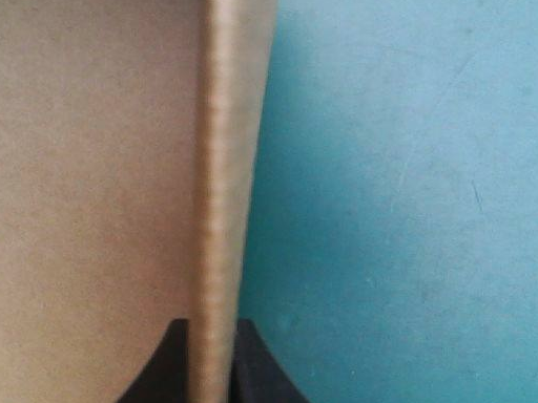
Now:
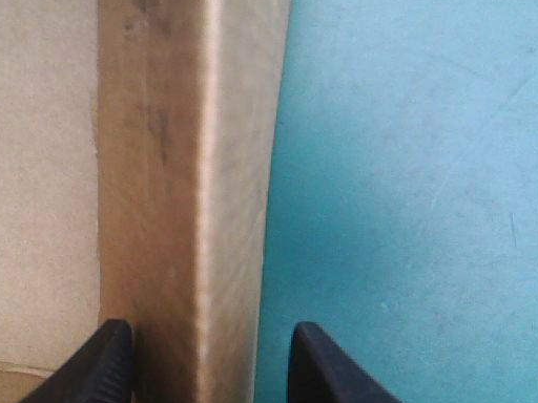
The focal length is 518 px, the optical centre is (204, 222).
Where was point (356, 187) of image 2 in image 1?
[330, 173]
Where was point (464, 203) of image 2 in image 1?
[429, 176]
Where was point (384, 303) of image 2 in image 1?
[368, 278]
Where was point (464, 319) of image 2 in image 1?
[445, 284]
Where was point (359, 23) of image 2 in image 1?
[314, 25]
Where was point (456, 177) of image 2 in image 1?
[419, 154]
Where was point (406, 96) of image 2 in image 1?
[363, 85]
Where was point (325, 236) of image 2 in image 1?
[306, 222]
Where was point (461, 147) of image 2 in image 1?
[419, 126]
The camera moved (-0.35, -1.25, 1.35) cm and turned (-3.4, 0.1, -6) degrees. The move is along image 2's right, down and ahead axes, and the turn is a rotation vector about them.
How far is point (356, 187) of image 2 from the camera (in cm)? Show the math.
In image 1: (330, 173)
Lens distortion: small
With the camera's turn undone = (330, 173) rotated by (3.4, -0.1, 6) degrees = (336, 155)
Parallax in y = 155 - 187 = -32 px
Pixels from centre = 155 - 222 = -67 px
Depth = (focal length * move down - pixels from centre * move ahead) / parallax = (518 * (-1.25) - (-67) * 1.35) / (-32) = (-647.5 - (-90.45)) / (-32) = -557.05 / (-32) = 17.4 cm
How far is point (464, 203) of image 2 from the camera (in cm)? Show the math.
In image 1: (429, 176)
Lens distortion: small
With the camera's turn undone = (429, 176) rotated by (3.4, -0.1, 6) degrees = (434, 169)
Parallax in y = 169 - 203 = -34 px
Pixels from centre = 169 - 222 = -53 px
Depth = (focal length * move down - pixels from centre * move ahead) / parallax = (518 * (-1.25) - (-53) * 1.35) / (-34) = (-647.5 - (-71.55)) / (-34) = -575.95 / (-34) = 16.9 cm
